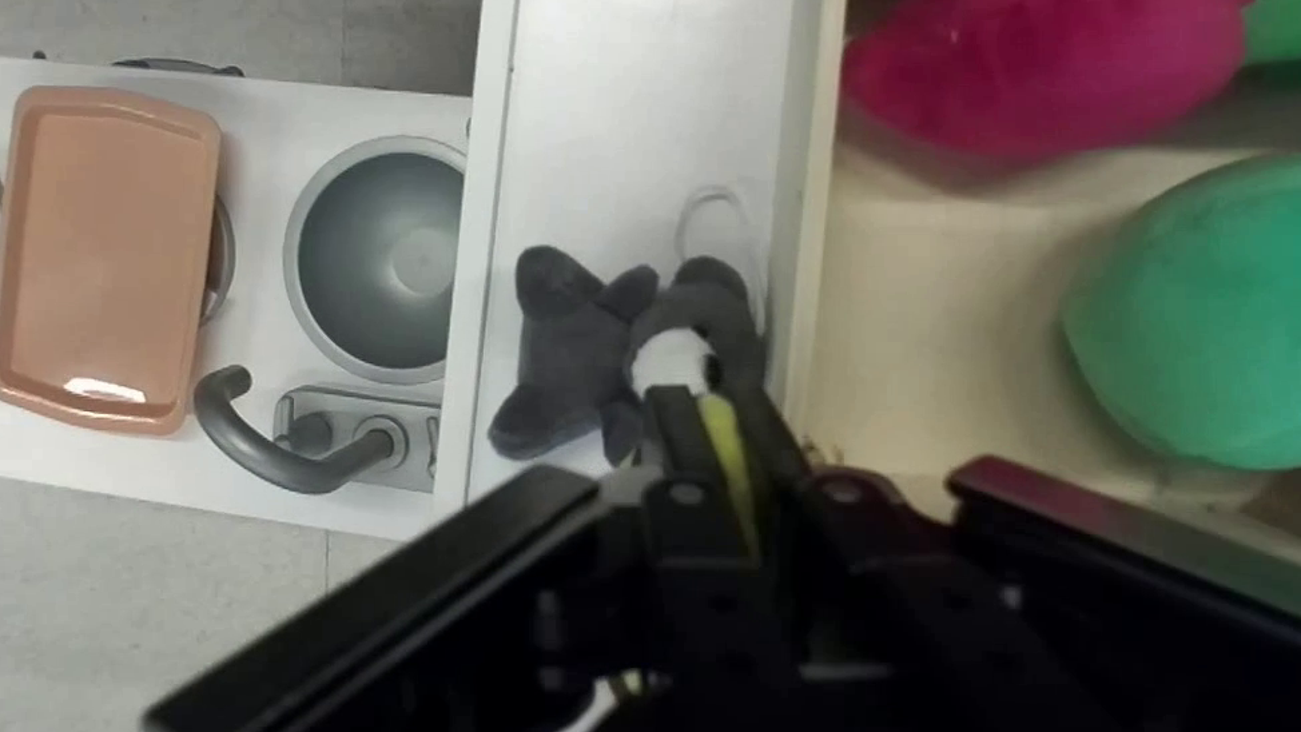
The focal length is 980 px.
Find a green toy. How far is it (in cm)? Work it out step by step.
Pixel: (1230, 321)
Edges: (1231, 164), (1231, 466)
Apparent span = 466 - 164 = 302 px
Physical span ~ 5.7 cm
Depth = focal length * physical span / apparent span = 980 * 5.7 / 302 = 18.5 cm
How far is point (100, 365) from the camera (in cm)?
64.9
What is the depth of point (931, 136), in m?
0.207
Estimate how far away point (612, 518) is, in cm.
13.0
